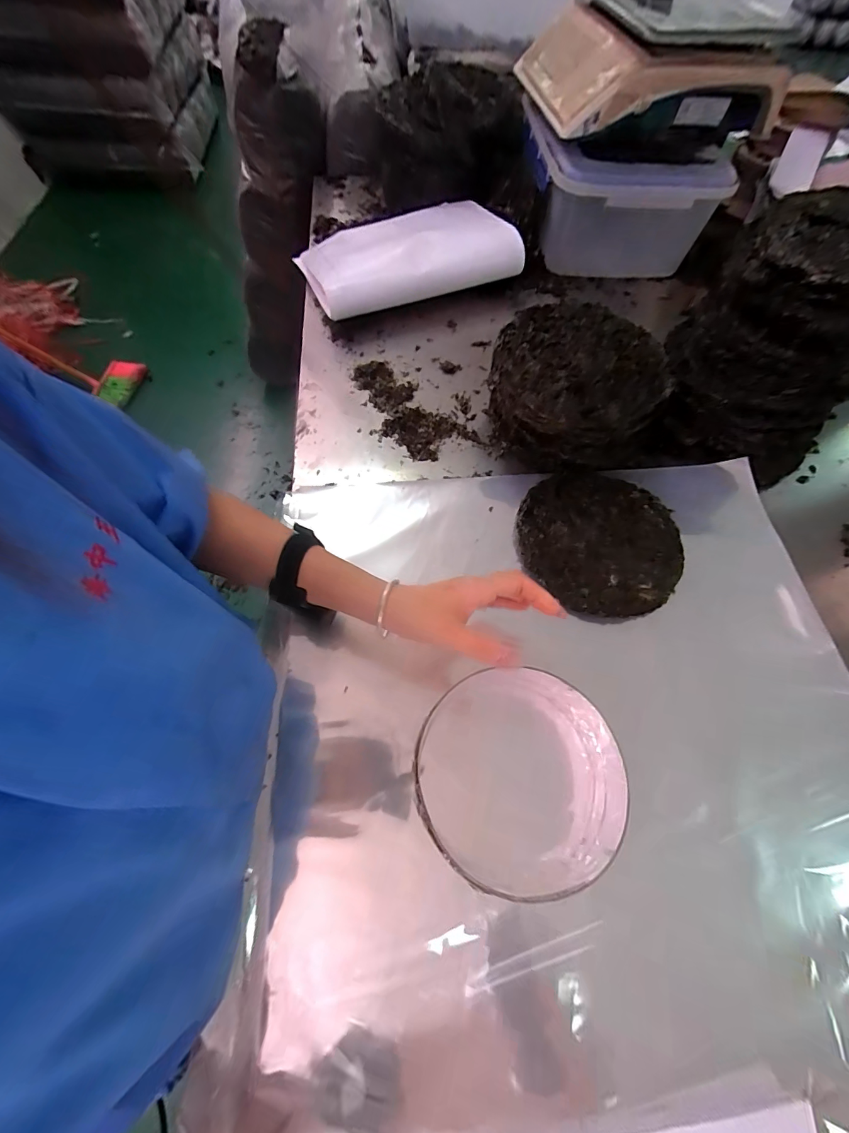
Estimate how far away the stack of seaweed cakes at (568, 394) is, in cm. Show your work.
Opposite edges: (488, 383), (670, 383)
Physical size ≈ 23.5 cm
Size in the image = 670 − 488 = 182 px
Focal length ≈ 410 px
Depth = focal length × physical size ÷ size in the image = 410 × 23.5 ÷ 182 = 52.9 cm
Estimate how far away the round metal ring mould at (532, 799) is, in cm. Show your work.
Opposite edges: (522, 667), (522, 903)
Physical size ≈ 21.7 cm
Size in the image = 903 − 667 = 236 px
Depth = focal length × physical size ÷ size in the image = 410 × 21.7 ÷ 236 = 37.7 cm
